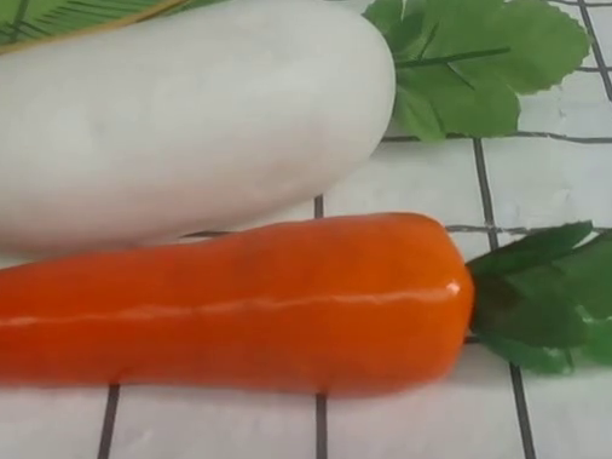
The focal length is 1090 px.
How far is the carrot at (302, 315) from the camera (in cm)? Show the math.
Physical size ≈ 4.2 cm
Endpoints: (289, 222), (313, 393)
Size in the image = √((313 − 289)² + (393 − 222)²) = 173 px
Distance = focal length × physical size / size in the image = 1090 × 4.2 / 173 = 26.5 cm
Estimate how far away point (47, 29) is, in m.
0.369
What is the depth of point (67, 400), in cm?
26.6
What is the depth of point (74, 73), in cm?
27.0
